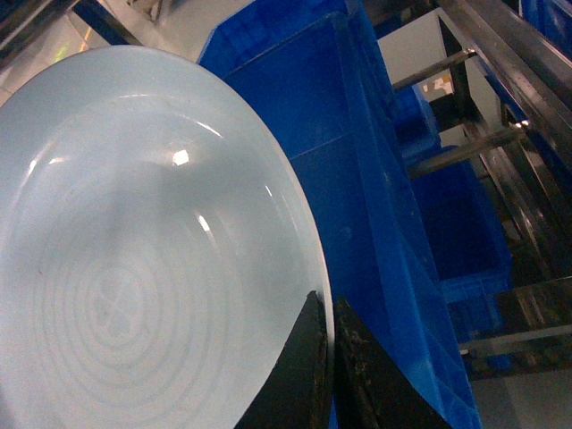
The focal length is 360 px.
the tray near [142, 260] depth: 13.2 cm
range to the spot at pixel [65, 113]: 13.8 cm
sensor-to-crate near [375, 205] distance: 21.9 cm
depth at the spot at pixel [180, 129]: 12.4 cm
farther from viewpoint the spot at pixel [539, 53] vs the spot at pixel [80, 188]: the spot at pixel [539, 53]
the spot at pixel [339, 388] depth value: 8.2 cm
